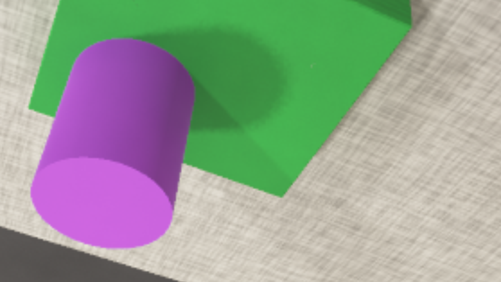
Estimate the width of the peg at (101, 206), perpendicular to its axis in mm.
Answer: 35 millimeters.
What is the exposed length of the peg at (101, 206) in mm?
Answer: 44 millimeters.
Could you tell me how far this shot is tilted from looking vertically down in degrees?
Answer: 46°.
